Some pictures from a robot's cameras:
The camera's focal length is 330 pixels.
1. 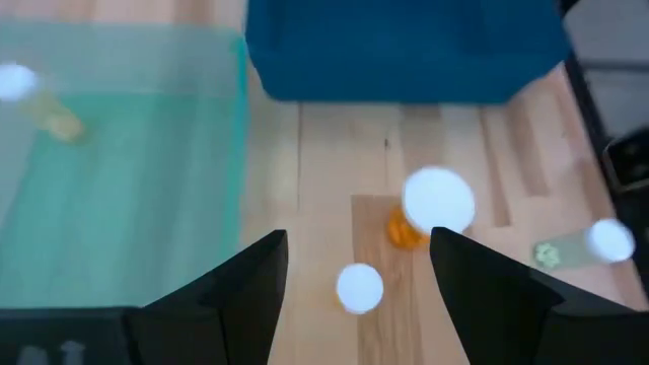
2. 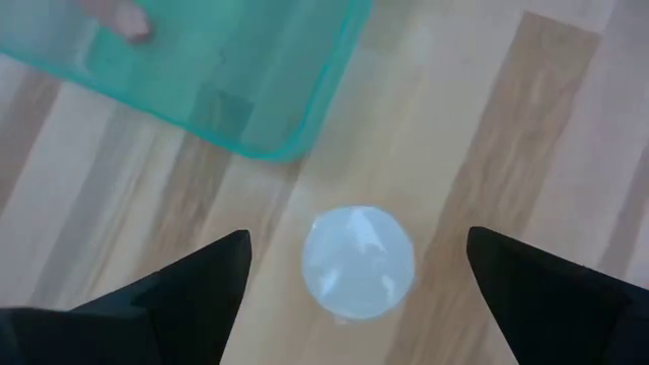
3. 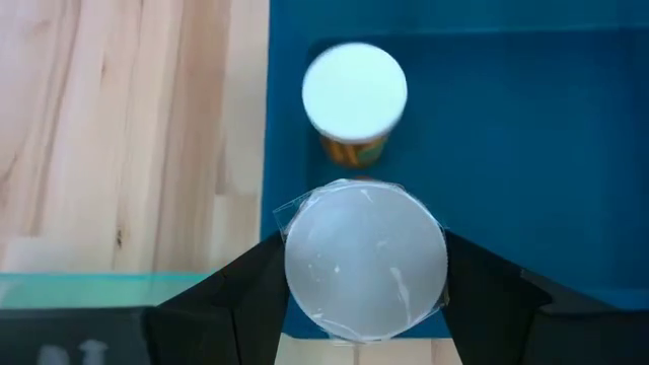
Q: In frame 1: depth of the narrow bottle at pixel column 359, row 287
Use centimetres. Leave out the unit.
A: 18.1
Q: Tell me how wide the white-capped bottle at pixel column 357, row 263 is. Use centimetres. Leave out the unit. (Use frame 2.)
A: 4.5
